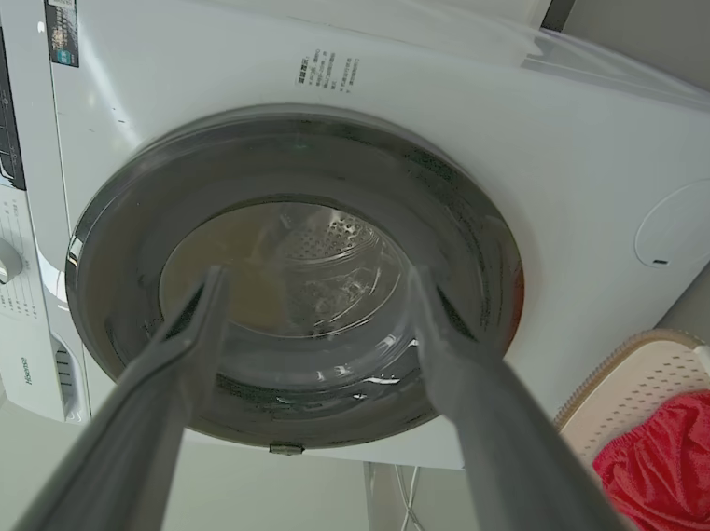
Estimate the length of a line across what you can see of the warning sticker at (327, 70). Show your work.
True size ≈ 4.9 cm
Endpoints: (298, 66), (356, 74)
Apparent size = √((356 − 298)² + (74 − 66)²) = 59 px
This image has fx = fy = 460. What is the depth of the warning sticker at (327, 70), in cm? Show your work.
Depth = focal length × true size / apparent size = 460 × 4.9 / 59 = 38.2 cm
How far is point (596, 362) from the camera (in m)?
0.606
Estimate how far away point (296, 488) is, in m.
1.423
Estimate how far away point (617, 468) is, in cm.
50.8
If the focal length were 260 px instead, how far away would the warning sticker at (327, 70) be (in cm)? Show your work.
Depth = focal length × true size / apparent size = 260 × 4.9 / 59 = 21.6 cm
